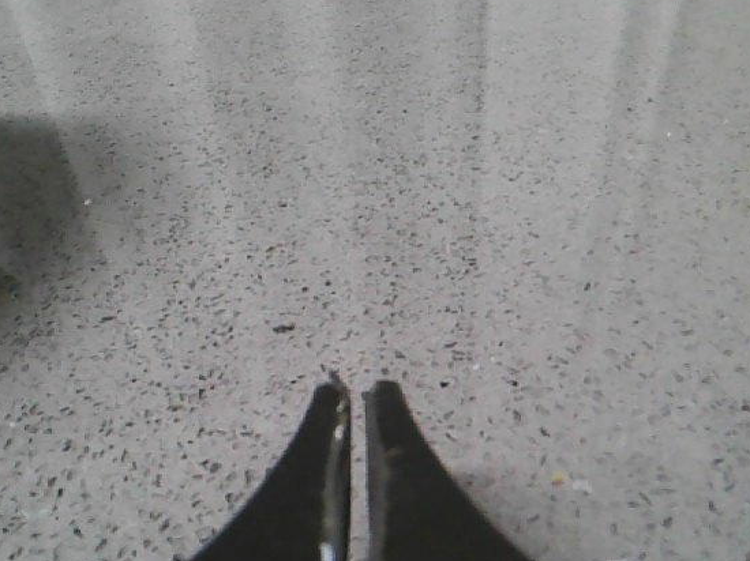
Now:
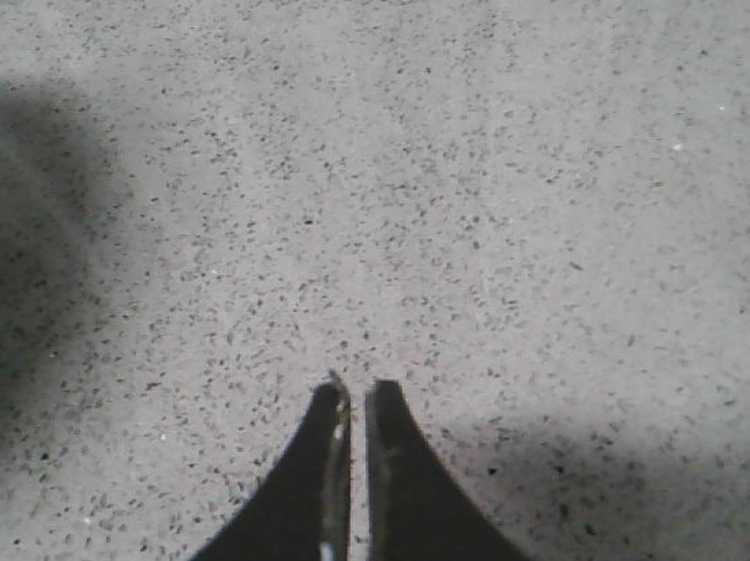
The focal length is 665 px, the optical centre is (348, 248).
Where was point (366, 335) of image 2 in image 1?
[329, 283]
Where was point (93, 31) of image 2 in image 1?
[110, 88]
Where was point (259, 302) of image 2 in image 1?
[228, 260]
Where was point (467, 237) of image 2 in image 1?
[432, 215]
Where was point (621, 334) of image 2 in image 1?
[579, 281]
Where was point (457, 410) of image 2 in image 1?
[414, 337]
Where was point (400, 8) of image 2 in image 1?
[383, 76]
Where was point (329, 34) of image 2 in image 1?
[319, 90]
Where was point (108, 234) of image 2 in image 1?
[92, 213]
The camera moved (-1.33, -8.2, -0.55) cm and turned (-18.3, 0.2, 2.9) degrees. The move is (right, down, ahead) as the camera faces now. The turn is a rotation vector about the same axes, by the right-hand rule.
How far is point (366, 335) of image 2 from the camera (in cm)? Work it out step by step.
Same point in image 1: (329, 283)
Lens distortion: small
With the camera's turn undone = (329, 283) rotated by (18.3, -0.2, -2.9) degrees = (322, 67)
Disparity in y = 67 - 335 = -268 px
Pixels from centre = 67 - 248 = -181 px
Depth = (focal length * move down - pixels from centre * move ahead) / disparity = (665 * (-8.2) - (-181) * (-0.55)) / (-268) = (-5453 - 99.55) / (-268) = -5552.55 / (-268) = 20.7 cm
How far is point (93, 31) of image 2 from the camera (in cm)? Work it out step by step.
Same point in image 1: (110, 88)
Lens distortion: small
With the camera's turn undone = (110, 88) rotated by (18.3, -0.2, -2.9) degrees = (59, -150)
Disparity in y = -150 - 31 = -181 px
Pixels from centre = -150 - 248 = -398 px
Depth = (focal length * move down - pixels from centre * move ahead) / disparity = (665 * (-8.2) - (-398) * (-0.55)) / (-181) = (-5453 - 218.9) / (-181) = -5671.9 / (-181) = 31.3 cm
